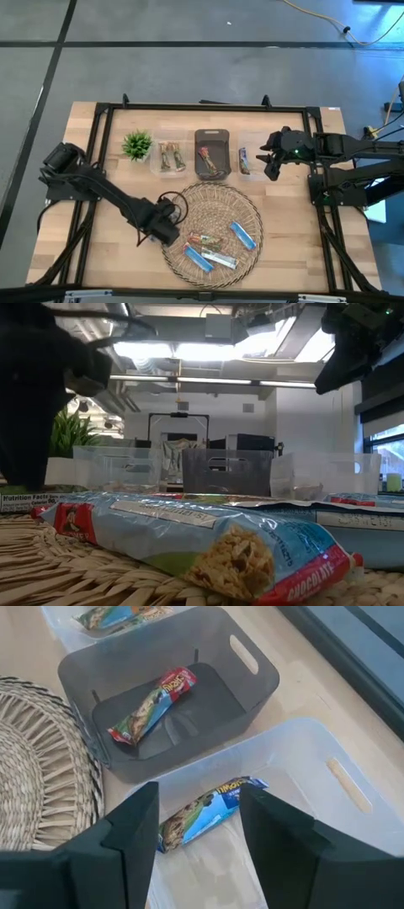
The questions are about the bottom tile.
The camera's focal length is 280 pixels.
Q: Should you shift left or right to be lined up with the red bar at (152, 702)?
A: left
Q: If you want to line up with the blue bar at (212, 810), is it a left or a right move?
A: right
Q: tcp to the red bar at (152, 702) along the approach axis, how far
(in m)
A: ~0.236 m
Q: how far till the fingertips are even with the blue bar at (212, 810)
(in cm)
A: ~14.1 cm
